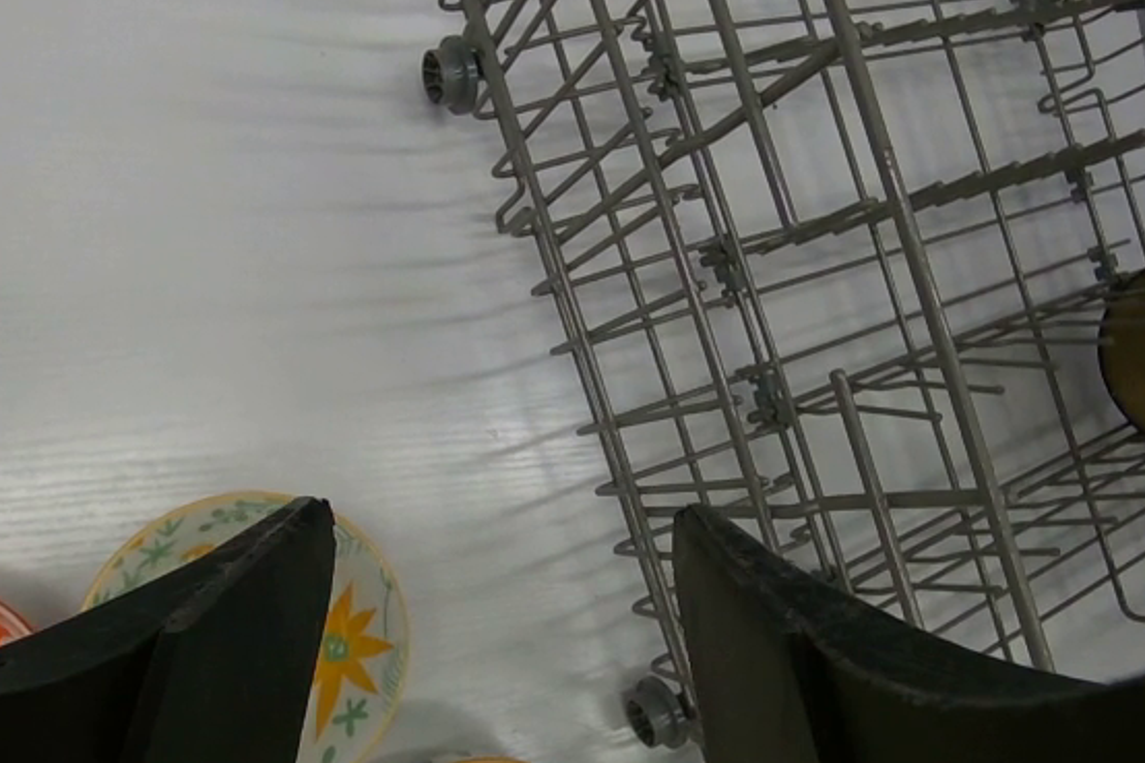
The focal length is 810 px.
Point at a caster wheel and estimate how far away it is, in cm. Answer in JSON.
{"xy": [658, 712], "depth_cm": 38.5}
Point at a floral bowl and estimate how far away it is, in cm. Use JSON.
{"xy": [362, 646], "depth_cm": 33.5}
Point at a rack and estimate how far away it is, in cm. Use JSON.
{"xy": [988, 222], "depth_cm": 51.3}
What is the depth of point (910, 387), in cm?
48.8
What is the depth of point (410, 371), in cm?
38.4
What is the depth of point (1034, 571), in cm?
51.6
